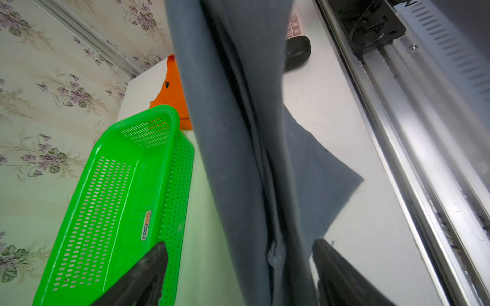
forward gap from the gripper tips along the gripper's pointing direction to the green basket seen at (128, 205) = 9.9 in
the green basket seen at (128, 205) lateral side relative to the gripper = left
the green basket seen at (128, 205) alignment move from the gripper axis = left by 10.7 in / down by 8.2 in
